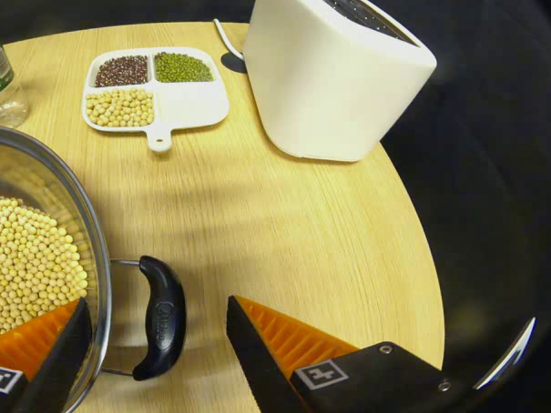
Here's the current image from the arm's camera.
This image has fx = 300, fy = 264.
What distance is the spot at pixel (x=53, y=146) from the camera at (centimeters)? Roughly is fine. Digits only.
23
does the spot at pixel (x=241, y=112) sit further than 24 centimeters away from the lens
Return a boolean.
true
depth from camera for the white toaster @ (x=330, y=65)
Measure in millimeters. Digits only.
219
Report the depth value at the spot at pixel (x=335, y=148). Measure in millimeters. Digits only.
307
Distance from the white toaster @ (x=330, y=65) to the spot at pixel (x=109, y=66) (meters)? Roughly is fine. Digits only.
0.27
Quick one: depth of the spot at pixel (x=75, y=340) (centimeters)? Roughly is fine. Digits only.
9
